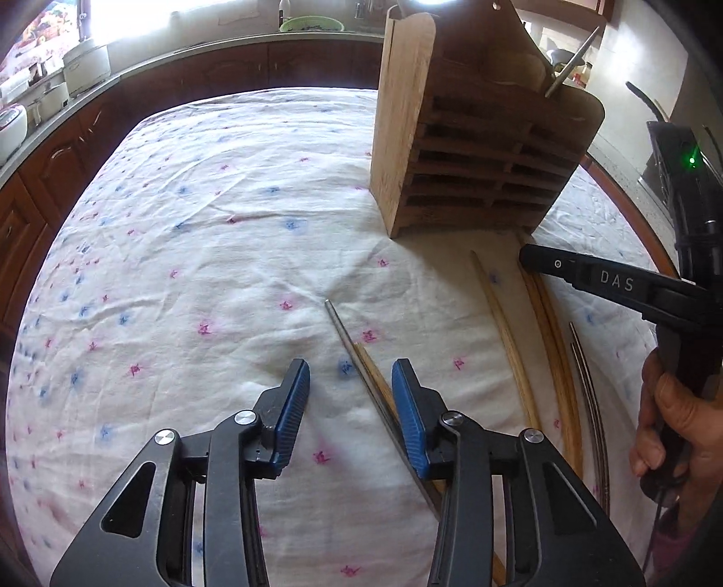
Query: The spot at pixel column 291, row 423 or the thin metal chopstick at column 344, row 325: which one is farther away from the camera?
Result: The thin metal chopstick at column 344, row 325
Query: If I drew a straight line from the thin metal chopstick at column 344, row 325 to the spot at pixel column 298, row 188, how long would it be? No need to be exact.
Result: 12 cm
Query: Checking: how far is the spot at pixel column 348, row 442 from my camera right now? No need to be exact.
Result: 11 cm
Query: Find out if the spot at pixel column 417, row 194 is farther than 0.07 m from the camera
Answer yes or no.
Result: Yes
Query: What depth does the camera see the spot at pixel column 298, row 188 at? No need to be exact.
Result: 20 cm
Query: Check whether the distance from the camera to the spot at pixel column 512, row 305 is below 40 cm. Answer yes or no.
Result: Yes
